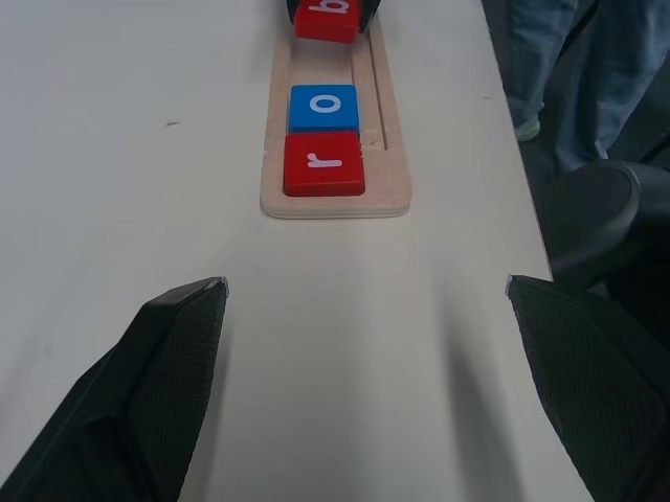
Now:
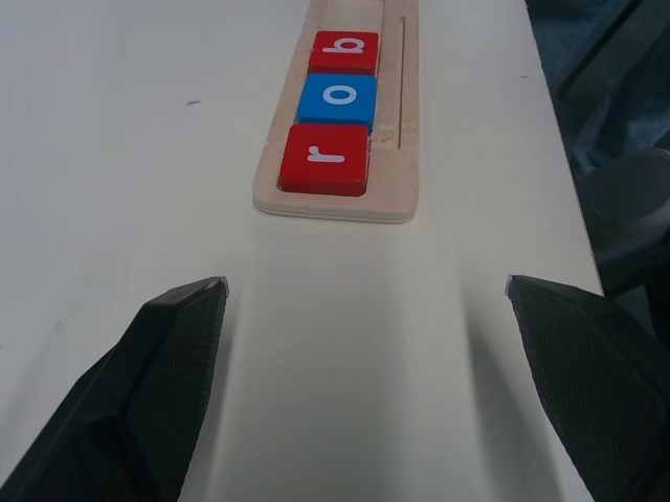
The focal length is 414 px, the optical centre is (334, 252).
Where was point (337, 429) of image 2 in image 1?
[376, 400]
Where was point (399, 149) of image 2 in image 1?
[387, 150]
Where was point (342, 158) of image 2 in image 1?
[340, 162]
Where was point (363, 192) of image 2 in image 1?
[363, 191]
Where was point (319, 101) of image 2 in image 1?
[308, 111]
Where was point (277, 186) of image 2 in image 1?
[283, 192]
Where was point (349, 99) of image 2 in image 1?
[334, 108]
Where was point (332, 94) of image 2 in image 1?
[318, 104]
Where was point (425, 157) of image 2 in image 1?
[409, 156]
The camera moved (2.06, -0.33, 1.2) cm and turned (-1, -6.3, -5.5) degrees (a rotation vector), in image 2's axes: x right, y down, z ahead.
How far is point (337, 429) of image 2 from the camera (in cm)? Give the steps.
Same point in image 1: (376, 400)
Lens distortion: small
Corrected for the turn = (376, 400) rotated by (1, 6.3, 5.5) degrees = (408, 400)
Shift in x = 408 - 337 = 71 px
Pixels from centre = 408 - 334 = 74 px
Depth = (focal length * move right - pixels from centre * move ahead) / shift = (414 * 2.06 - 74 * 1.2) / 71 = (852.84 - 88.8) / 71 = 764.04 / 71 = 10.8 cm
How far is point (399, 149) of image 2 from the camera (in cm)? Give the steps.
Same point in image 1: (387, 150)
Lens distortion: small
Corrected for the turn = (387, 150) rotated by (1, 6.3, 5.5) degrees = (445, 148)
Shift in x = 445 - 399 = 46 px
Pixels from centre = 445 - 334 = 111 px
Depth = (focal length * move right - pixels from centre * move ahead) / shift = (414 * 2.06 - 111 * 1.2) / 46 = (852.84 - 133.2) / 46 = 719.64 / 46 = 15.6 cm
